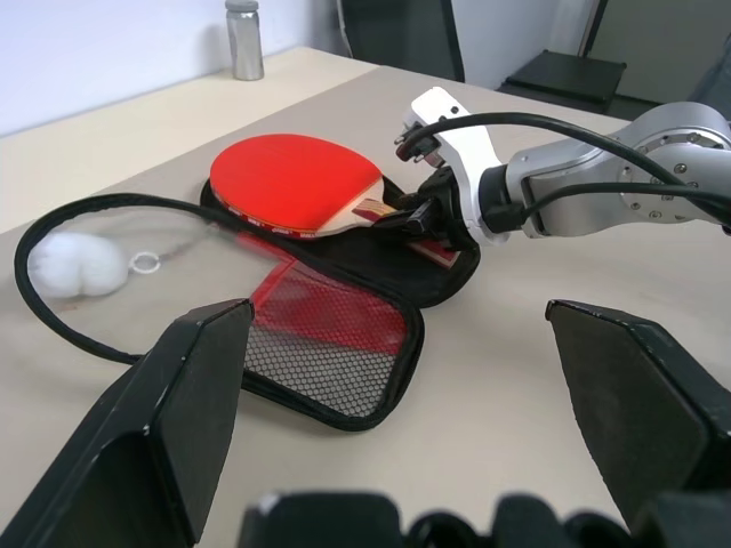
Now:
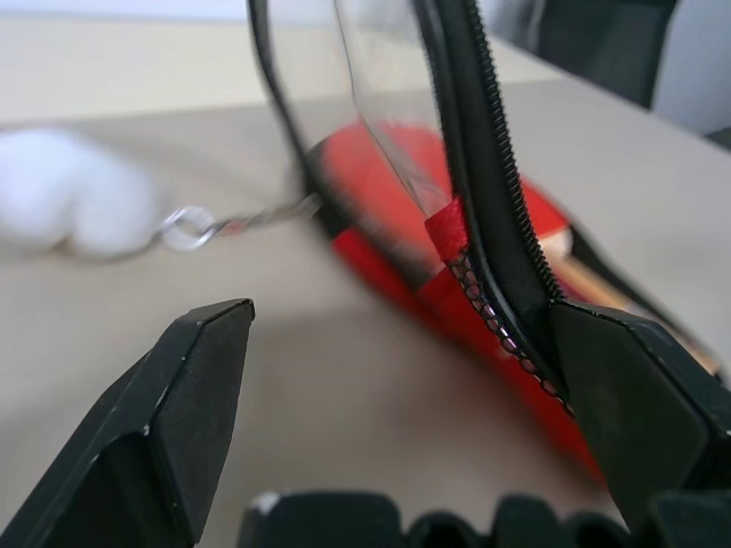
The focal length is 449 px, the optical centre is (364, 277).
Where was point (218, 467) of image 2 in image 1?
on the gripper
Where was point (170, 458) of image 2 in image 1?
on the gripper
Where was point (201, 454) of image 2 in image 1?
on the gripper
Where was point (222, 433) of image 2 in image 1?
on the gripper
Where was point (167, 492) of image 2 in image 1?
on the gripper
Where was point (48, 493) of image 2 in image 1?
on the gripper
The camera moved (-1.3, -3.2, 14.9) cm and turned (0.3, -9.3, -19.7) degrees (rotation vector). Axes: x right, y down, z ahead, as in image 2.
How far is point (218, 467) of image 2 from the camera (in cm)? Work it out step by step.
In image 1: it moves with the camera, so can't triangulate
Estimated depth ≈ 7.8 cm
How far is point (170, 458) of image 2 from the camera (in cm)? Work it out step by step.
In image 1: it moves with the camera, so can't triangulate
Estimated depth ≈ 6.2 cm
